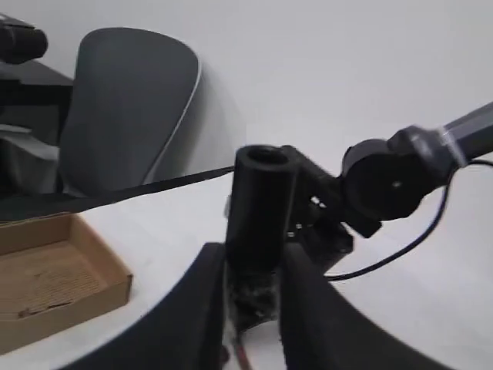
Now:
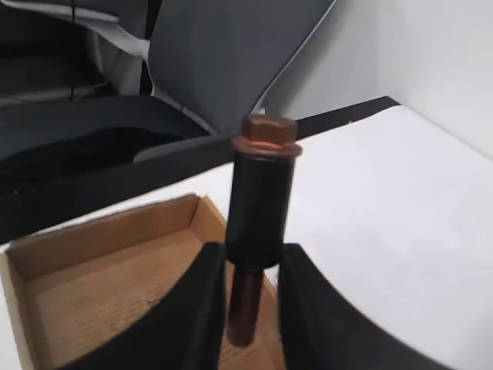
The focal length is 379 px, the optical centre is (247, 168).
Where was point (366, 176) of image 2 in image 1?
[210, 207]
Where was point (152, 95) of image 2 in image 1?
[65, 192]
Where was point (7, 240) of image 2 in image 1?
out of view
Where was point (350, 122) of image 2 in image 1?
[206, 179]
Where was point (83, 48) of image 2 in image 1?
[1, 165]
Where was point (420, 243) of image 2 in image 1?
hidden
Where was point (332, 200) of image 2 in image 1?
[180, 221]
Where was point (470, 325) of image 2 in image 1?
hidden
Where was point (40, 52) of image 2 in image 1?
out of view
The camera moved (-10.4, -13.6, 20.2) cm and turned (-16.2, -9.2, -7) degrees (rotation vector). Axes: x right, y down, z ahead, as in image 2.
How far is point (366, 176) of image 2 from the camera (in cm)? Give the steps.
In image 1: (210, 207)
Lens distortion: small
Without the rotation = (210, 207) rotated by (16.2, 9.2, 7) degrees = (273, 98)
Shift in x = 273 - 366 = -93 px
Pixels from centre = 273 - 247 = 26 px
Depth = (focal length × move right - pixels from centre × move ahead) / shift = (379 × (-10.4) - 26 × 20.2) / (-93) = (-3941.6 - 525.2) / (-93) = -4466.8 / (-93) = 48.0 cm
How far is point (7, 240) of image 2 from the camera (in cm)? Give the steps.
In image 1: out of view, so can't triangulate
Depth ≈ 30.3 cm
